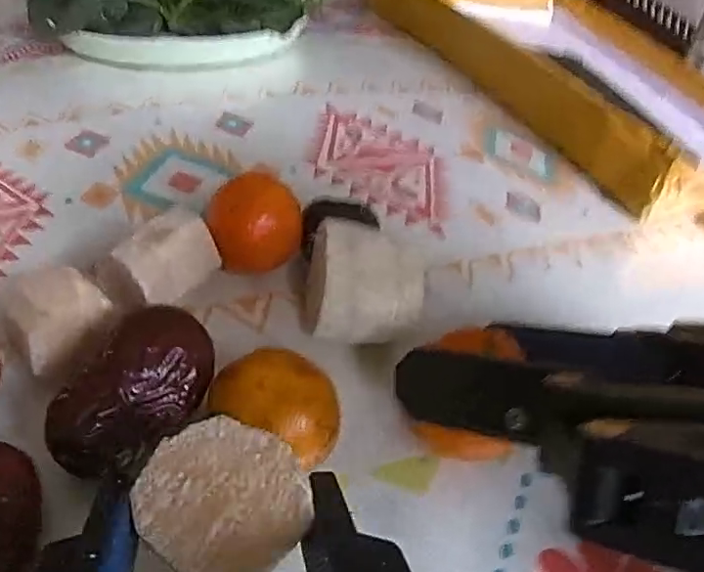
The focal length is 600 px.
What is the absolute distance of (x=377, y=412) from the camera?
0.174 metres

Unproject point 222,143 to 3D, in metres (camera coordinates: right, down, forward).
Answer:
(-0.057, -0.066, 0.265)

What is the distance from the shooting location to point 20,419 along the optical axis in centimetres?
14.4

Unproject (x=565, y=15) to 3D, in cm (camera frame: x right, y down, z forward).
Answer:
(22.9, -27.3, 54.4)

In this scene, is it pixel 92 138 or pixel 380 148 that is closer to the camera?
pixel 92 138

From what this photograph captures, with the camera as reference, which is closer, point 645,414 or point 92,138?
point 645,414

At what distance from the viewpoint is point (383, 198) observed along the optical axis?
0.257 meters

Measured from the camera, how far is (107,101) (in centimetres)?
28.0

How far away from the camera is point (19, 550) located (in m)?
0.104

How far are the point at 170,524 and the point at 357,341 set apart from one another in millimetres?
93

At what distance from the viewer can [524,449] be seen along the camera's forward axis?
0.175 m

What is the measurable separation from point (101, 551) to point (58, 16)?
0.333m

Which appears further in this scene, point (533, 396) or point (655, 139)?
point (655, 139)

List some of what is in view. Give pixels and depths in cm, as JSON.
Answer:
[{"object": "pale chunk", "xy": [223, 506], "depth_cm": 10.0}]

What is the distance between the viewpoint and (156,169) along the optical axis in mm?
242

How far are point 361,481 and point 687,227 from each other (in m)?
0.263

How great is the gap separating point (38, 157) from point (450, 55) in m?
0.280

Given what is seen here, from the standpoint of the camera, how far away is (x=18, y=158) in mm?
233
